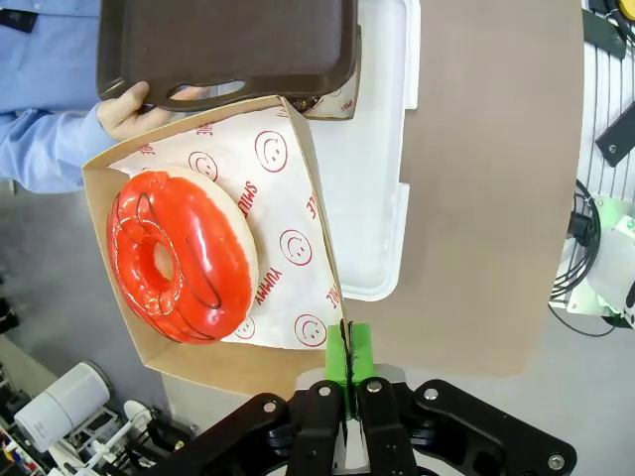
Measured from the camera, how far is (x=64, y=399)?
80.44 inches

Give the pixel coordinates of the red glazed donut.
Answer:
[181, 256]

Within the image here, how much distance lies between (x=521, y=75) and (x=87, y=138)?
0.543m

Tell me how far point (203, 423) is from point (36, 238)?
6.445 feet

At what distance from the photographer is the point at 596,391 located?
3.442 ft

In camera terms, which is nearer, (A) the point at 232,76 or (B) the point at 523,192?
(A) the point at 232,76

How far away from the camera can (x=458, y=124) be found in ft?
1.446

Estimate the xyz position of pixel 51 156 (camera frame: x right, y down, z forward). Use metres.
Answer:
(-0.344, -0.112, 0.367)

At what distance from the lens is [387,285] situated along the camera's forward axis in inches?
20.15

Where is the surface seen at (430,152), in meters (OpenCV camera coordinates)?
(0.154, -0.124, 0.463)

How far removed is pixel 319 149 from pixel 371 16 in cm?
20.4

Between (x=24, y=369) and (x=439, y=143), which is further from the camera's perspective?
(x=24, y=369)

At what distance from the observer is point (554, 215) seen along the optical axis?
0.437 meters

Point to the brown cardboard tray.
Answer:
(243, 366)

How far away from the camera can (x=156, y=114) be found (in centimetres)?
30.6

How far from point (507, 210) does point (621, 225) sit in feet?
0.973

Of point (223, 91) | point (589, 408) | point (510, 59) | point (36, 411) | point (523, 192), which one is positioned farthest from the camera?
point (36, 411)

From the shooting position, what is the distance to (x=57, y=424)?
1882 mm

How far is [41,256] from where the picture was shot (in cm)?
231.7
